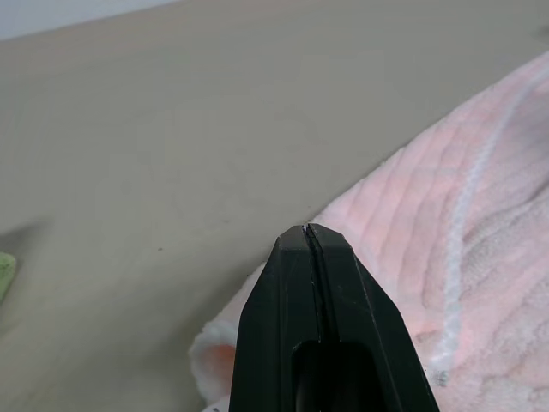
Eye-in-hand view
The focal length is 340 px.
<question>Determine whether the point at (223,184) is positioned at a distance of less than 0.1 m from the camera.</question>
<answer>no</answer>
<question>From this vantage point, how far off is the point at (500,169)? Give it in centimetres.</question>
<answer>22.2 cm</answer>
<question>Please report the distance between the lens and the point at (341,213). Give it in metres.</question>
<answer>0.194 m</answer>
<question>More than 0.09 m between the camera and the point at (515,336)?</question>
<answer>yes</answer>
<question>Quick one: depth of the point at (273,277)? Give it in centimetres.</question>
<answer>7.3 cm</answer>
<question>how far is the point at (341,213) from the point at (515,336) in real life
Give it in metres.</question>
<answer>0.098 m</answer>
